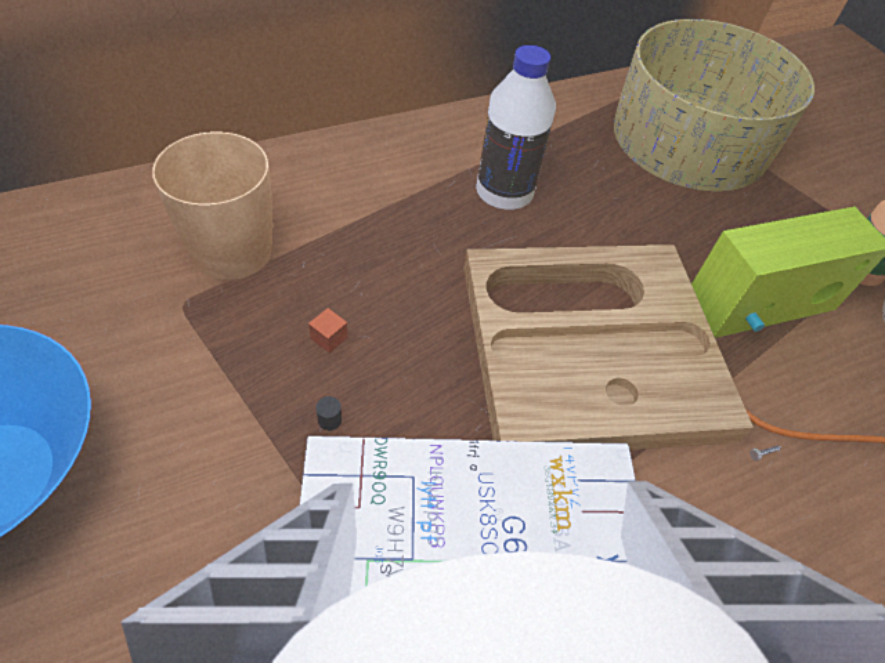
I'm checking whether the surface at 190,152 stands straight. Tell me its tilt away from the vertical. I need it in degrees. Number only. 2
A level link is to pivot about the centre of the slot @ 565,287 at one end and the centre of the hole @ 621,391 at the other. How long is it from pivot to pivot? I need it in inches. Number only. 4
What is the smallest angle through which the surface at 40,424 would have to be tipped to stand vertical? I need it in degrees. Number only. 36
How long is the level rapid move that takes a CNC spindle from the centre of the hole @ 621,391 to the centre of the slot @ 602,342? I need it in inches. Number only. 2
